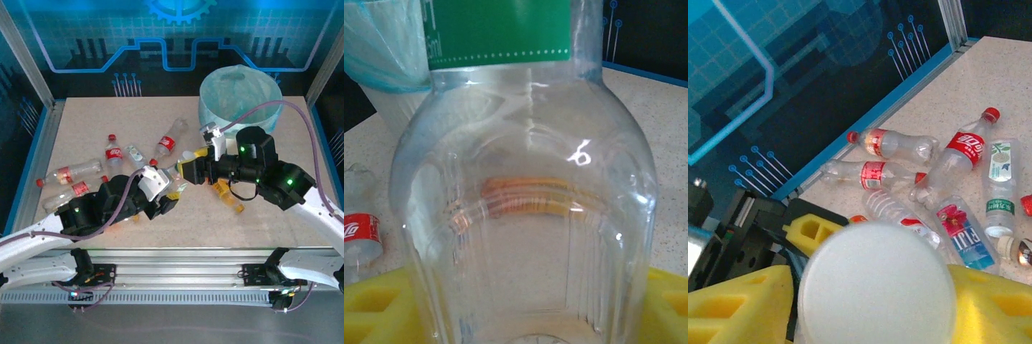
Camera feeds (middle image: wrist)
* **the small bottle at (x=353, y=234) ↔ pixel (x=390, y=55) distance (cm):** 24.1
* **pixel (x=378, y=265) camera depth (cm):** 41.2
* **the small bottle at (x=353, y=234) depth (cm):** 38.0
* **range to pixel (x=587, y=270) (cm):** 6.1
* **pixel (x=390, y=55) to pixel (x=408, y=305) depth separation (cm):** 21.2
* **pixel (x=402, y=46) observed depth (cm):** 27.0
